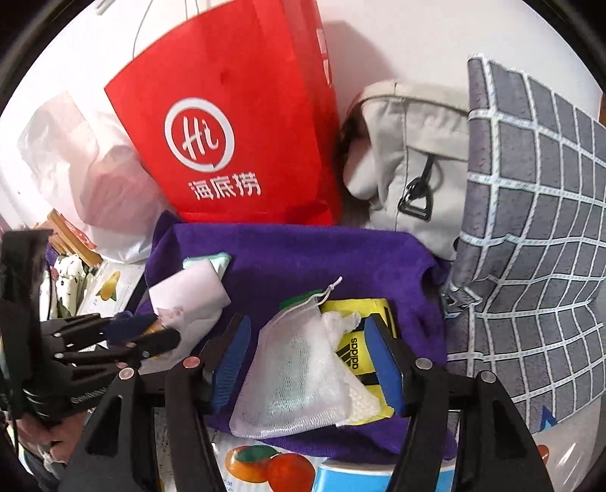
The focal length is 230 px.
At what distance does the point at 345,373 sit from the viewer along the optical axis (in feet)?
0.482

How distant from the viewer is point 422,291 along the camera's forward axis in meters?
0.169

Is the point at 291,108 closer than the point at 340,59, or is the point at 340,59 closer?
the point at 291,108

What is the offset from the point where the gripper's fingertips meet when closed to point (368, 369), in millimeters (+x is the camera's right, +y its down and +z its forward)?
(43, 46, 23)

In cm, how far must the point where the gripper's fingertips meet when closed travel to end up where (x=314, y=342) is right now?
4.3

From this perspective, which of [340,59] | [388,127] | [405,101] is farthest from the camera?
[340,59]

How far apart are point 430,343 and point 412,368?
4.22 inches

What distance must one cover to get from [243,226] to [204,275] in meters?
0.080

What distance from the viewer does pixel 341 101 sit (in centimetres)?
23.8

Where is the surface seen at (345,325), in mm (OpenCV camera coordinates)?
(29, 52, 172)

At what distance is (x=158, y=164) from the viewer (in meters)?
0.225

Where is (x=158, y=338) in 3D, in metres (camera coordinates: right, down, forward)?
(-0.114, 0.062, 0.144)

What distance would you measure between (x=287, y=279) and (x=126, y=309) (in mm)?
220

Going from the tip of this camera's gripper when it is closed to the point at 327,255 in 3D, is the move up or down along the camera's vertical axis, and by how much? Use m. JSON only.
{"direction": "up", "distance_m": 0.038}

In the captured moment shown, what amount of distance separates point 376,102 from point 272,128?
90mm

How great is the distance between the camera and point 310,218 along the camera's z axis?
249 millimetres

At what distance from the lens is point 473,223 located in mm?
128

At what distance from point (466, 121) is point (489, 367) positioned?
199 millimetres

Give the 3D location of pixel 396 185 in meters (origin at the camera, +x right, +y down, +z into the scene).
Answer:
(0.084, -0.069, 0.204)

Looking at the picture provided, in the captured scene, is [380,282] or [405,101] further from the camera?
[380,282]

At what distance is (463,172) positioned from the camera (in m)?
0.153

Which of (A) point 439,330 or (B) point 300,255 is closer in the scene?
(A) point 439,330

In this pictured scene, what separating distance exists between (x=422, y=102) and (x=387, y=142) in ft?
0.166

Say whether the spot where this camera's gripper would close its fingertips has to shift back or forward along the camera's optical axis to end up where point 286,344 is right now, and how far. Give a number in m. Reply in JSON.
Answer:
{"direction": "forward", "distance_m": 0.041}

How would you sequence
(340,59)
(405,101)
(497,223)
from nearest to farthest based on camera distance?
(497,223), (405,101), (340,59)

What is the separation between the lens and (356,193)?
0.231 m

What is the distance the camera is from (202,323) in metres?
0.205
